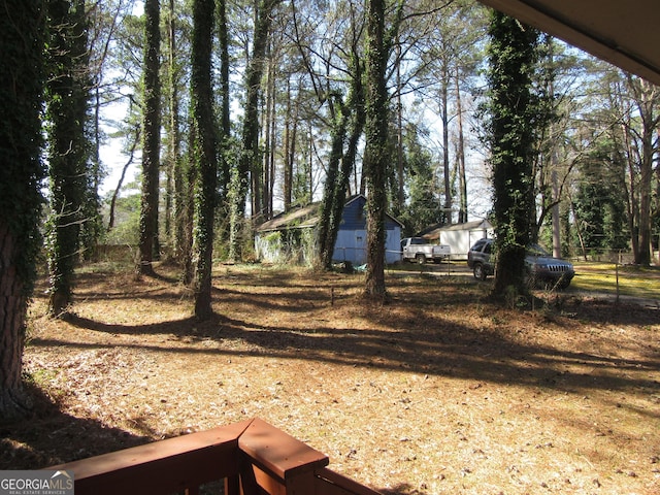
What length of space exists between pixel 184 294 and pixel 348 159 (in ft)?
33.6

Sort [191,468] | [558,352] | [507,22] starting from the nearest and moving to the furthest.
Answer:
[191,468] < [558,352] < [507,22]

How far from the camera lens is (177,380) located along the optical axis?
6.62 metres

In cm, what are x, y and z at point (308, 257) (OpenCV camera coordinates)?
(-106, 49, 2134)

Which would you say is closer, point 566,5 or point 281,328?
point 566,5

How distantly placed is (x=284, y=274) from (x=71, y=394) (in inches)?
506

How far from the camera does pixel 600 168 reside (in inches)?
1264

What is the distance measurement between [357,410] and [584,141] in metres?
28.6

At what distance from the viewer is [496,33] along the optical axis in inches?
444

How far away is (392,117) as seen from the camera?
16734mm

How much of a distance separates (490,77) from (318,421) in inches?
401

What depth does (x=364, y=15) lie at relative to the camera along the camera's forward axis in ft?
51.8

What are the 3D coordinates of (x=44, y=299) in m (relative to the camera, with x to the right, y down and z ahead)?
(-7.82, 1.43, 11.66)

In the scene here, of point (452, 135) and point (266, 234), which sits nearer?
point (266, 234)

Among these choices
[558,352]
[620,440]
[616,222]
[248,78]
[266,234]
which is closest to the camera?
[620,440]

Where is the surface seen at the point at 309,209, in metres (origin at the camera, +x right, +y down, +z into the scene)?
(-1.30, -2.43, 27.47)

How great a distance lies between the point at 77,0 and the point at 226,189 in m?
13.5

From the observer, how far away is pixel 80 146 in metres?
8.89

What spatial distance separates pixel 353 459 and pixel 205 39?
29.7 feet

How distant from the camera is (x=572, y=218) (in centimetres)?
4559

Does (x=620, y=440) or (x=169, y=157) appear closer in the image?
(x=620, y=440)

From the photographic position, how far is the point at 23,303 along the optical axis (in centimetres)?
455

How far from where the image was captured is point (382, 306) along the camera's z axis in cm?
1177
